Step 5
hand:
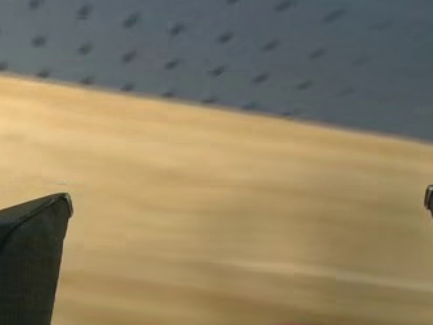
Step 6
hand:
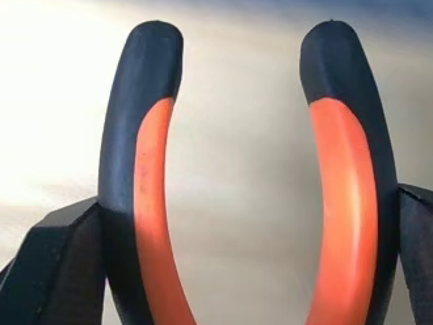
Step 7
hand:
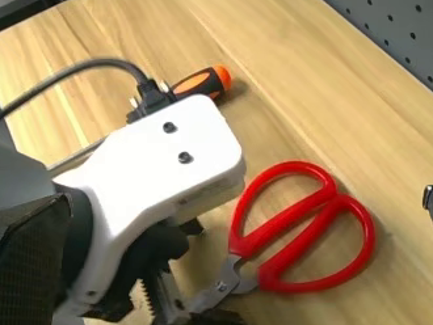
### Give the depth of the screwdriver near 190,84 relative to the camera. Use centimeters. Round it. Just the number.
41

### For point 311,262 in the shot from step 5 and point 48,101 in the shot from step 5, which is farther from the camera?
point 48,101 in the shot from step 5

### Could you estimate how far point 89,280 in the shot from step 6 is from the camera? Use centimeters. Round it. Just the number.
8

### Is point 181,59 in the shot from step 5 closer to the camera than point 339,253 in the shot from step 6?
no

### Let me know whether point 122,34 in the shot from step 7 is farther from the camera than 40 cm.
yes

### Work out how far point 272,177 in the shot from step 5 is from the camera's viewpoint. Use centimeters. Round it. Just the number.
28

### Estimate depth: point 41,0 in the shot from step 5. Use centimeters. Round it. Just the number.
25

